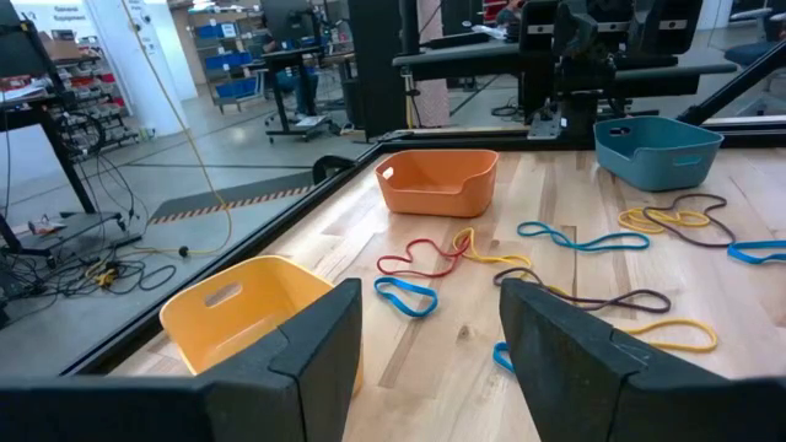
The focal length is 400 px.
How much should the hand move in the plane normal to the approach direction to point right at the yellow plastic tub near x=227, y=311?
In the gripper frame, pointing the fingers straight at the yellow plastic tub near x=227, y=311 calls for a shift of 15.7 centimeters to the left and 13.2 centimeters down.
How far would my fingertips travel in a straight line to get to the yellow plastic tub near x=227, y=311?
The distance from the fingertips to the yellow plastic tub near x=227, y=311 is 28.6 centimeters.
